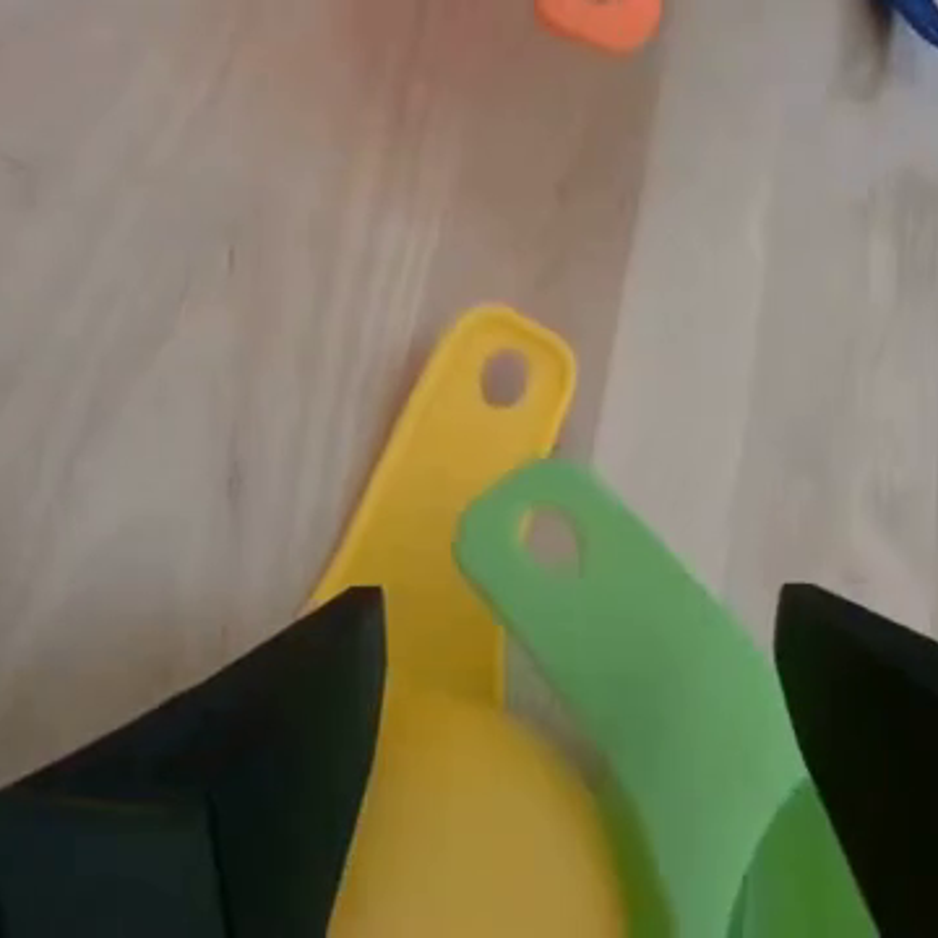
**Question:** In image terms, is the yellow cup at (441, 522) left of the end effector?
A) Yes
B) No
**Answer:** A

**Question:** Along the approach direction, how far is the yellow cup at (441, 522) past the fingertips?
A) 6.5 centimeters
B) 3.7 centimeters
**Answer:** B

